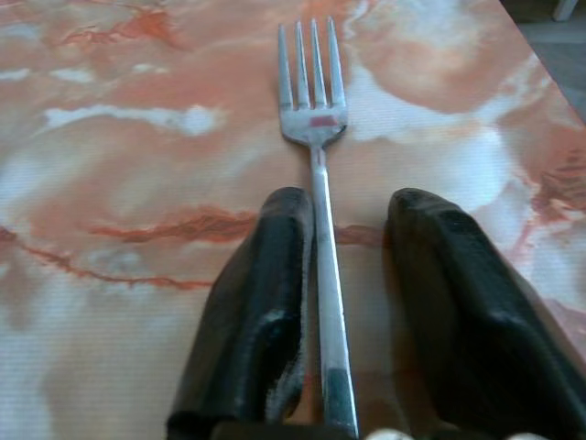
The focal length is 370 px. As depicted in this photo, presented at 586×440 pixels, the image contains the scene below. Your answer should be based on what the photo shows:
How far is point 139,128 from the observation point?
0.442 ft

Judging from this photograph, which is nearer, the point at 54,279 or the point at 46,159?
the point at 54,279

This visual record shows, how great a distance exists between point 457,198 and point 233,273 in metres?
0.067

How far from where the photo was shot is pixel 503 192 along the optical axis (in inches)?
4.17

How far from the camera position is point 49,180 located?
125mm

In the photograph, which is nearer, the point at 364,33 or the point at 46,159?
the point at 46,159

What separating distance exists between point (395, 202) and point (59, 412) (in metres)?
0.100

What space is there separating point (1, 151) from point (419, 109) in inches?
6.05

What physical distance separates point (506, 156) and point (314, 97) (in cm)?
6.7

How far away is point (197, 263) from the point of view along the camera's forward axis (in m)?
0.099

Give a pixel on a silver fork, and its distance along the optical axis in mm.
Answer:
[316, 137], 120 mm

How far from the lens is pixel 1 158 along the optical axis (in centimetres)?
13.4

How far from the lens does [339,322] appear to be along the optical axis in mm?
88

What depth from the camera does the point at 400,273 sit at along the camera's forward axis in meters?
0.099

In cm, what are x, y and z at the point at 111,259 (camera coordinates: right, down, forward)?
(-5.1, 1.3, 10.3)

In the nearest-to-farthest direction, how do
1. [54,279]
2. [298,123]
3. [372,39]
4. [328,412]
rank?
[328,412]
[54,279]
[298,123]
[372,39]

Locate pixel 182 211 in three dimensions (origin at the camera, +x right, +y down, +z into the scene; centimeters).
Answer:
(-3.3, -0.1, 11.0)

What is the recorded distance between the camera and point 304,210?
100mm
